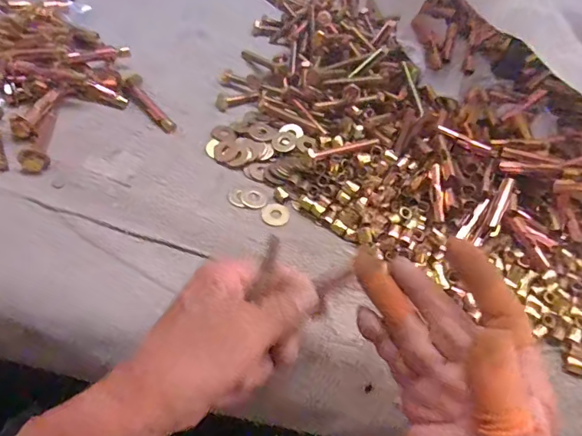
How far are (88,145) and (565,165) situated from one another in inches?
14.41

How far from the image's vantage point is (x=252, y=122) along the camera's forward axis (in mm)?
396

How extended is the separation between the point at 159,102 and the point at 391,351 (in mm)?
278

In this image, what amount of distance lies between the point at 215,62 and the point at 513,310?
35.3 centimetres

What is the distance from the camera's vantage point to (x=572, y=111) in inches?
16.37

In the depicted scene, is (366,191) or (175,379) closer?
(175,379)

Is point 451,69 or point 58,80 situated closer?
point 58,80

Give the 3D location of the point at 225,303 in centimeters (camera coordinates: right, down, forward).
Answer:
(-3.3, 4.3, 23.1)

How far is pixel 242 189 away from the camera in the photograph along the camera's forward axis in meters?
0.360

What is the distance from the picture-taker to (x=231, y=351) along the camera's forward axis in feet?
0.743

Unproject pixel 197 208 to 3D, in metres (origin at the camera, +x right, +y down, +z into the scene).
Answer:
(-0.069, -0.007, 0.341)

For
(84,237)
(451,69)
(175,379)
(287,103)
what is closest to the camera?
(175,379)

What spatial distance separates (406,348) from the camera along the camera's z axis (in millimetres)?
243

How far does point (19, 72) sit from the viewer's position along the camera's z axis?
36.2 centimetres

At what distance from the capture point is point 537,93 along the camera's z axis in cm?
43.1

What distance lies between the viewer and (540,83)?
43.3 centimetres

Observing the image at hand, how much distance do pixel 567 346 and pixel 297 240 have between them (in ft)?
0.637

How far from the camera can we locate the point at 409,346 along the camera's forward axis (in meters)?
0.243

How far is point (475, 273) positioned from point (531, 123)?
26.0cm

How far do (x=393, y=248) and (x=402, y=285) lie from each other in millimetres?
89

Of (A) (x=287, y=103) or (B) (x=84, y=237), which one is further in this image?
(A) (x=287, y=103)

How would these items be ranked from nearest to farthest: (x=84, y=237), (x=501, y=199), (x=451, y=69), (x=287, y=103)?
1. (x=84, y=237)
2. (x=501, y=199)
3. (x=287, y=103)
4. (x=451, y=69)

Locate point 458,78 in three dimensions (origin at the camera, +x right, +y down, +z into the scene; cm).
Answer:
(16.4, -13.7, 45.4)
